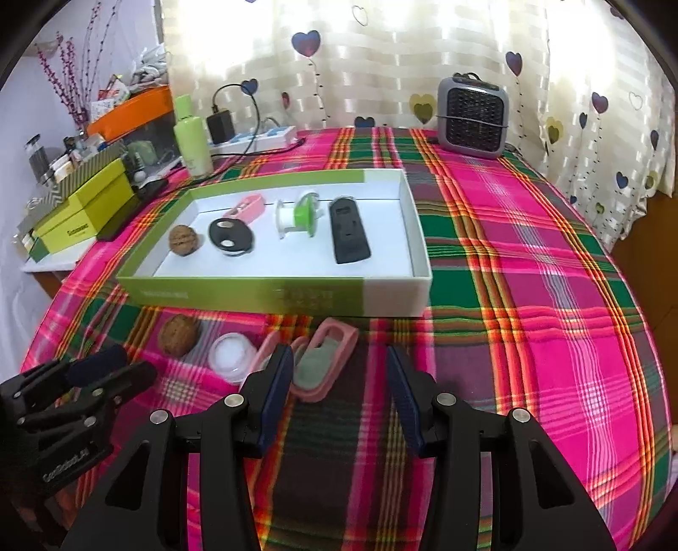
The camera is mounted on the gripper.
Operator: checking depth order, point [268, 371] or point [354, 75] nearer the camera?
Robot: Comparing point [268, 371] with point [354, 75], the nearer to the camera is point [268, 371].
Operator: Distance from point [181, 212] to point [268, 371]?
Robot: The actual distance between point [268, 371] and point [181, 212] is close to 24.0 cm.
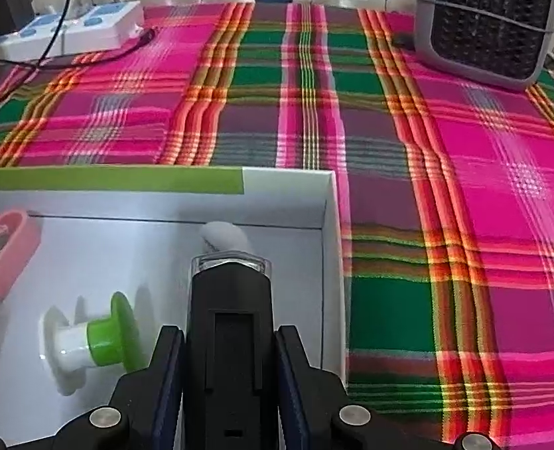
Operator: checking depth order, point [407, 33] or point [443, 190] nearer the camera?
Robot: Comparing point [407, 33] with point [443, 190], the nearer to the camera is point [443, 190].
Operator: Distance from point [407, 33] to point [313, 0]?
Robot: The actual distance between point [313, 0] and point [407, 33] is close to 13.2 cm.
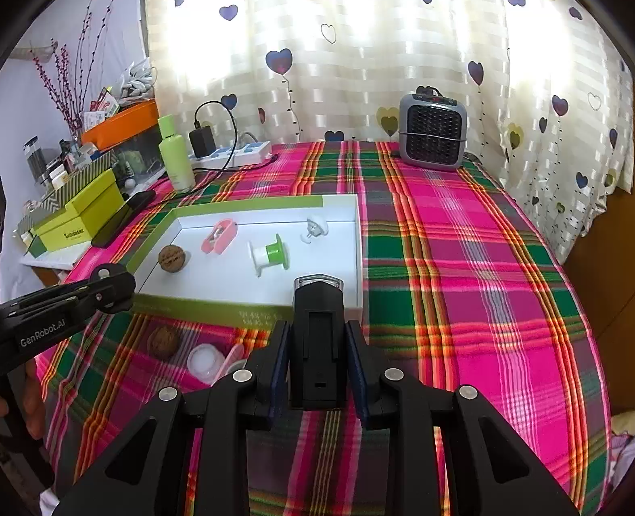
Operator: checking depth order, point [423, 266] or point [279, 66] nearer the camera?
Robot: Comparing point [423, 266] with point [279, 66], the nearer to the camera is point [423, 266].
Operator: Distance from point [423, 266] to point [279, 66]?
Robot: The actual distance between point [279, 66] and point [423, 266] is close to 51.0 cm.
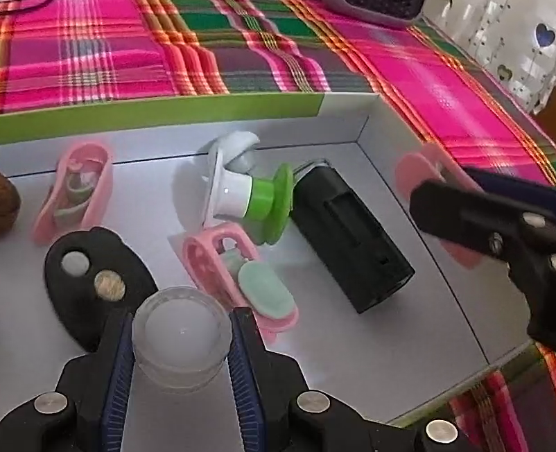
Operator: checking depth order, point [485, 66] or point [166, 308] nearer the camera?
Robot: Comparing point [485, 66] with point [166, 308], the nearer to the camera is point [166, 308].
Operator: Distance from point [249, 443] to point [166, 308]?
Robot: The actual distance between point [166, 308] and point [249, 443] is close to 4.6 cm.
